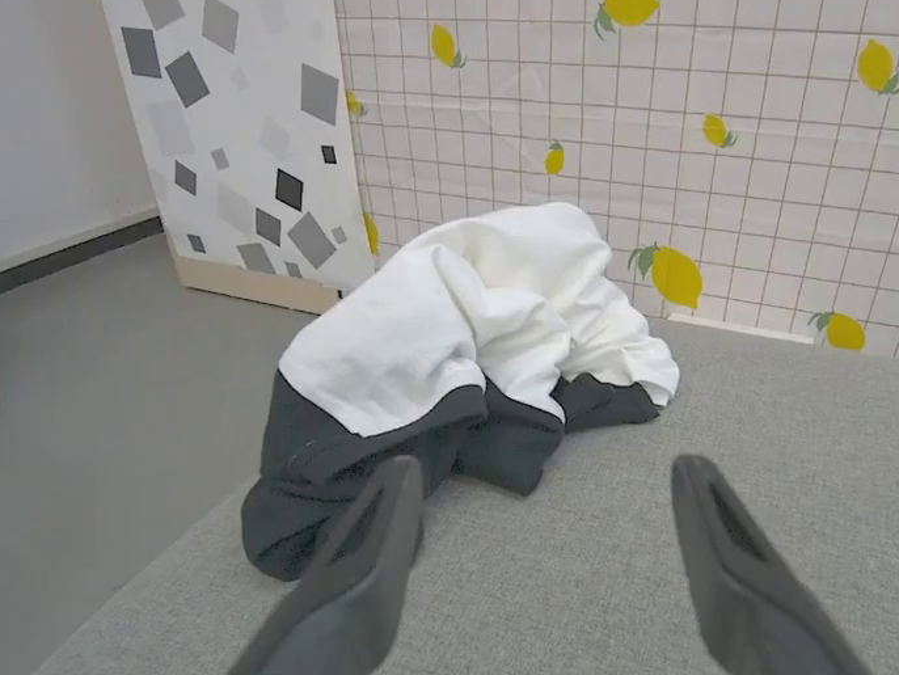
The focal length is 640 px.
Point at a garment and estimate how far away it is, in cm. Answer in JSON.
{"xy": [485, 351], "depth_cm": 33.3}
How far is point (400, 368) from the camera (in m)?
0.298
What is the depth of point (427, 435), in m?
0.301
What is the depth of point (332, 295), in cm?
129.6
